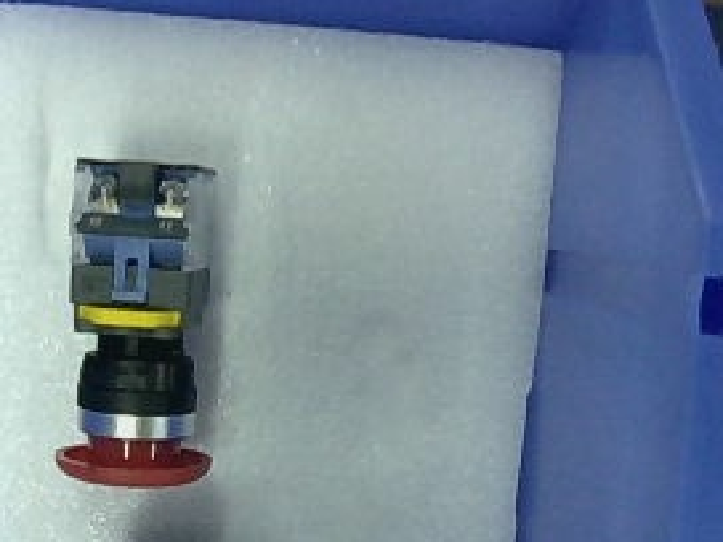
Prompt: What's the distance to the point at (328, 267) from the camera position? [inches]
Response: 12.7 inches

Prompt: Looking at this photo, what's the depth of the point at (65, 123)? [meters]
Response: 0.316 meters

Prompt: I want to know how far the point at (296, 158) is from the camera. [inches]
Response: 12.6 inches

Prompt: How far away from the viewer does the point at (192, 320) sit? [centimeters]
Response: 29.9 centimeters

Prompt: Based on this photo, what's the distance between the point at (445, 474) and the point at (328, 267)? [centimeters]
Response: 6.3 centimeters

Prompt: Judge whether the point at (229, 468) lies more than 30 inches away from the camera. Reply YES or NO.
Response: NO

